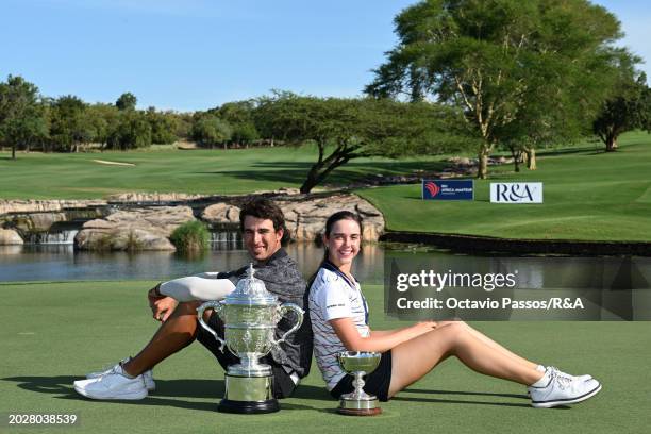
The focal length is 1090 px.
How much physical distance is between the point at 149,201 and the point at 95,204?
321cm

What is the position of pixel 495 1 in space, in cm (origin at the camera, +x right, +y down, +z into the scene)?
(1082, -1374, 6962)

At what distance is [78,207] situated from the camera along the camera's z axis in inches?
2173

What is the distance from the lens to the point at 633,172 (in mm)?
67375

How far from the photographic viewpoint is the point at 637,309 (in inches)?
536

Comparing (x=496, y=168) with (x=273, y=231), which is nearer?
(x=273, y=231)

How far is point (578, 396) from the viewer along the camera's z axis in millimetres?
6680

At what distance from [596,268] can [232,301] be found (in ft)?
40.9

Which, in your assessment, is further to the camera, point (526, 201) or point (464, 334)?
point (526, 201)

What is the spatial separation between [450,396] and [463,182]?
4803 centimetres

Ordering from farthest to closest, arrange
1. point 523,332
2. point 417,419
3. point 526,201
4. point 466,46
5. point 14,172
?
point 14,172
point 466,46
point 526,201
point 523,332
point 417,419

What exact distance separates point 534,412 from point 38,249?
39031 mm

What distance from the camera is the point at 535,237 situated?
129 feet

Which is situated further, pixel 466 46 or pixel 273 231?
pixel 466 46

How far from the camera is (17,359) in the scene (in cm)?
896

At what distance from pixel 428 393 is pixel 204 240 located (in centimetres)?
3711

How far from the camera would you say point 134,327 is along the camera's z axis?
11.9 m

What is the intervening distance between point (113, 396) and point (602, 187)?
51.0m

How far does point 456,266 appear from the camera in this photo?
15.9m

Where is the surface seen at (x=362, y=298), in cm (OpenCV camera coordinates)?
(23, 51, 686)

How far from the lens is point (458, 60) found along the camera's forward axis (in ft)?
215

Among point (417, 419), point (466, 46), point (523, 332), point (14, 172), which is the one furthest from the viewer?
point (14, 172)

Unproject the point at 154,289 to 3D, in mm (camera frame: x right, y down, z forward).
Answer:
(-1072, 457, 6852)
